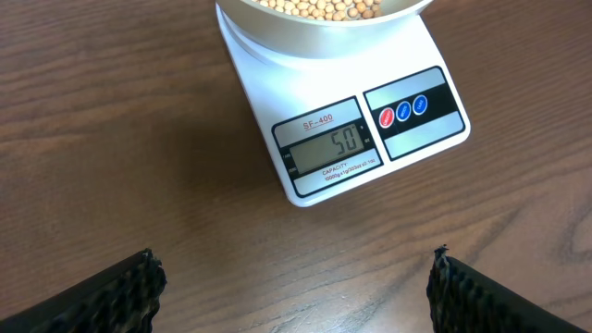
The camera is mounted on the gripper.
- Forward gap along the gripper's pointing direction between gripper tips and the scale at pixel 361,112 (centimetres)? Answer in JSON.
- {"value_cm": 14.5}
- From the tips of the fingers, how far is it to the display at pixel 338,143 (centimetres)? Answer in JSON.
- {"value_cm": 13.5}
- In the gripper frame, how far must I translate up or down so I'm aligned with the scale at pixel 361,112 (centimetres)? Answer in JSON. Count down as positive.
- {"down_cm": -1.1}
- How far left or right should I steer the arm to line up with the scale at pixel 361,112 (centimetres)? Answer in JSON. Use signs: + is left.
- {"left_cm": -4.6}
